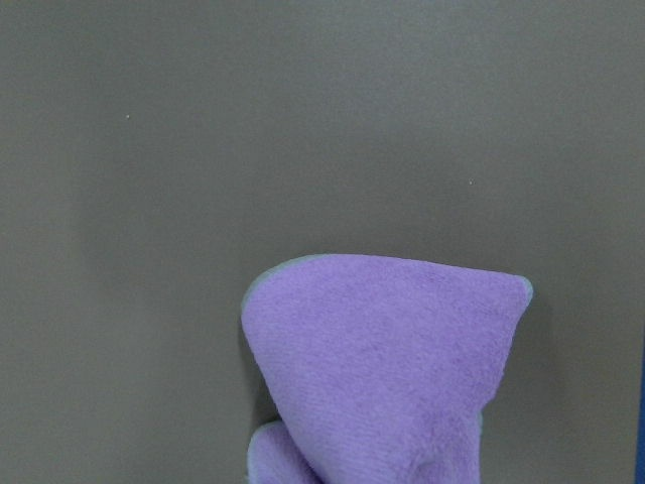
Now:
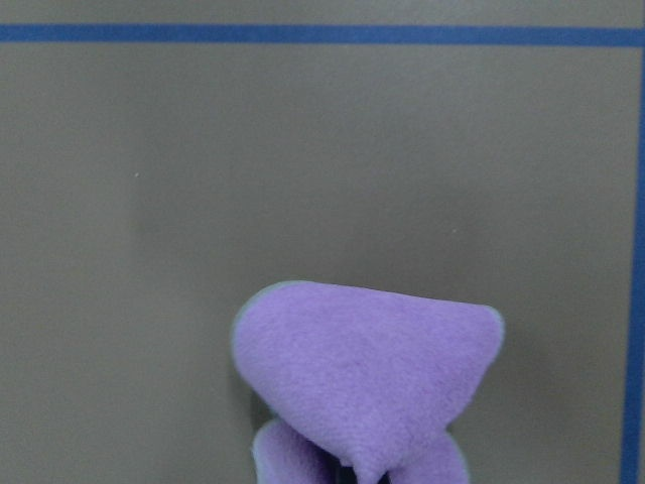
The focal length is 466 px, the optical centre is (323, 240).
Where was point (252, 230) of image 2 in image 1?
[261, 178]
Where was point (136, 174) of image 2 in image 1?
[134, 114]
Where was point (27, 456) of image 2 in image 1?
[9, 422]
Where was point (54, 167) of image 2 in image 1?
[42, 104]
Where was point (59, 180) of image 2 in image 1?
[48, 119]
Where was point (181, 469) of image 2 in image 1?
[181, 435]
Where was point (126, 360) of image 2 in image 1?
[121, 318]
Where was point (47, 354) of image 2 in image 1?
[33, 311]
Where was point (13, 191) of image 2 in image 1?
out of view
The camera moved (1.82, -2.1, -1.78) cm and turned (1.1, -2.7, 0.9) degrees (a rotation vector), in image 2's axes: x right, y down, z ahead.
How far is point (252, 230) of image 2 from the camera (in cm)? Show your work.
Same point in image 1: (261, 178)
Lens distortion: small
Corrected for the turn = (261, 178) rotated by (-1.1, 2.7, -0.9) degrees = (282, 188)
Parallax in y = 188 - 230 = -42 px
Pixels from centre = 188 - 240 = -52 px
Depth = (focal length * move down - pixels from centre * move ahead) / parallax = (466 * (-2.1) - (-52) * (-1.78)) / (-42) = (-978.6 - 92.56) / (-42) = -1071.16 / (-42) = 25.5 cm
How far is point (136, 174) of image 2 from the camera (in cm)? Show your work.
Same point in image 1: (134, 114)
Lens distortion: small
Corrected for the turn = (134, 114) rotated by (-1.1, 2.7, -0.9) degrees = (158, 128)
Parallax in y = 128 - 174 = -46 px
Pixels from centre = 128 - 240 = -112 px
Depth = (focal length * move down - pixels from centre * move ahead) / parallax = (466 * (-2.1) - (-112) * (-1.78)) / (-46) = (-978.6 - 199.36) / (-46) = -1177.96 / (-46) = 25.6 cm
